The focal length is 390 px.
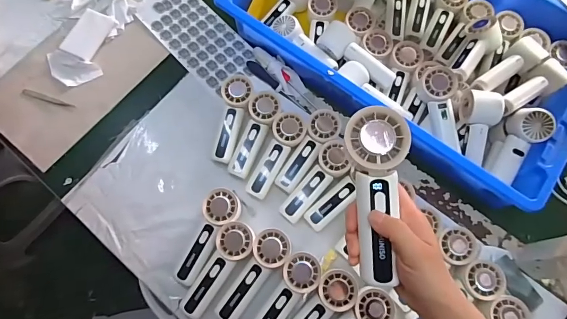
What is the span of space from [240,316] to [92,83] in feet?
1.701

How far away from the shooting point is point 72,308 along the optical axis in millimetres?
1332

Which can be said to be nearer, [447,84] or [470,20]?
[447,84]

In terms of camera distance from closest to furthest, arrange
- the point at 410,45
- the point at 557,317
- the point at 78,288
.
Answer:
the point at 557,317 → the point at 410,45 → the point at 78,288

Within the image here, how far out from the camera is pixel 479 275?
24.09 inches

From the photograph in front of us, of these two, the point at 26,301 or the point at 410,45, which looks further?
the point at 26,301

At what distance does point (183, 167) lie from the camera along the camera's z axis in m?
0.690

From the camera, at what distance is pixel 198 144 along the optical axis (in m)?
0.701

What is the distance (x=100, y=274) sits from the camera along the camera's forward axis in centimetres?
136.2

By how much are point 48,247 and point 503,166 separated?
140.7cm

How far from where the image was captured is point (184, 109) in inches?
28.74

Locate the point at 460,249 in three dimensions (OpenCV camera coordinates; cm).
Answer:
(27.2, 13.7, 61.7)

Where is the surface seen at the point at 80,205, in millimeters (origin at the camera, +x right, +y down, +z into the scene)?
(-350, 77, 672)

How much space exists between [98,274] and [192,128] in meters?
0.918

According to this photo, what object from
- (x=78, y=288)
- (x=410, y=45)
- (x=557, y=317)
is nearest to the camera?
(x=557, y=317)

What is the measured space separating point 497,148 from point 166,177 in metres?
0.586

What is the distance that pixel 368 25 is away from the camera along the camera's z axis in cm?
75.5

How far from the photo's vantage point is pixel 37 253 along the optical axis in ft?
4.466

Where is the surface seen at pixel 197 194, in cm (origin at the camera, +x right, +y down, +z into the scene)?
(-14.8, 5.9, 67.1)

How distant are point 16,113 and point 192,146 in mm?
354

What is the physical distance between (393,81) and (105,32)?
583 mm

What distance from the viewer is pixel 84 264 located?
53.48 inches

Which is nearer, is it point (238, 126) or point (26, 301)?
point (238, 126)
